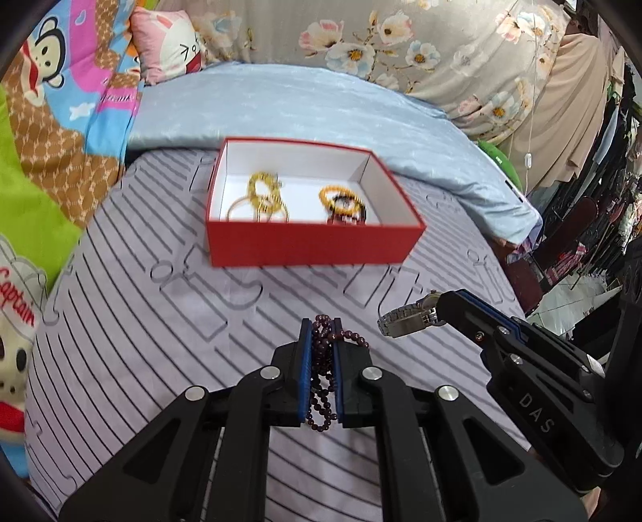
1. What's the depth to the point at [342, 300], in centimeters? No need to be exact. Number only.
25
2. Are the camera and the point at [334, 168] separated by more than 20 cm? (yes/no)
Yes
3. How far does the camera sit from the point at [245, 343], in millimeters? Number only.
200
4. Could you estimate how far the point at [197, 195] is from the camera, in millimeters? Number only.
302
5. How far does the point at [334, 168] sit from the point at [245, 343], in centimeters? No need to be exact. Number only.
30
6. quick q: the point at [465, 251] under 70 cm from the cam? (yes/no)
Yes
